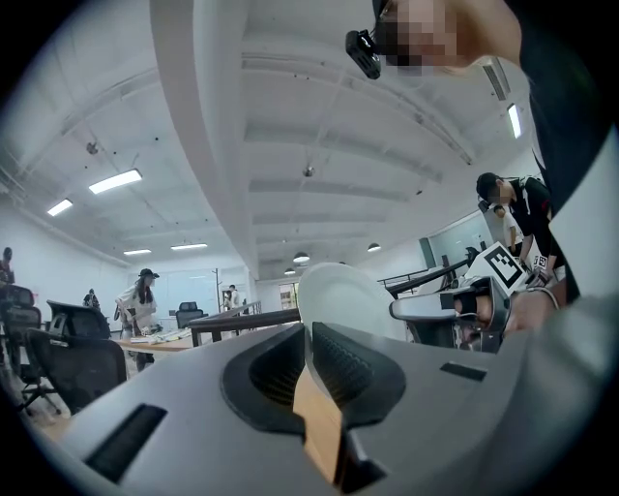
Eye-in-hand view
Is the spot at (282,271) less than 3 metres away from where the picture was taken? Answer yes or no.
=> No.
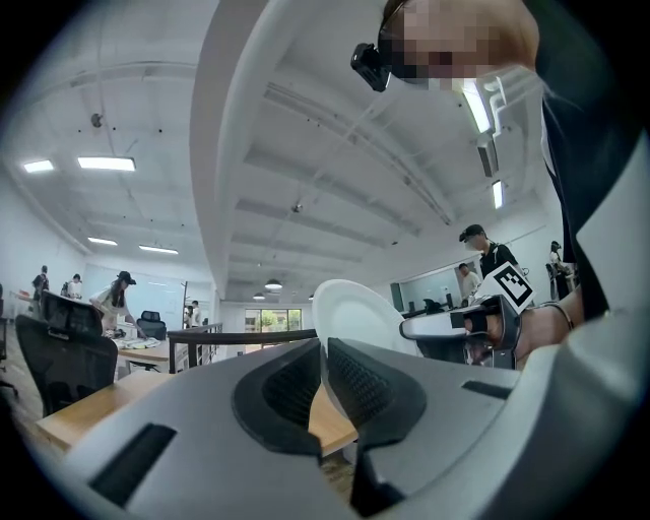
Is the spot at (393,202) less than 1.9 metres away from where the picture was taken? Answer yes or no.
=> No.
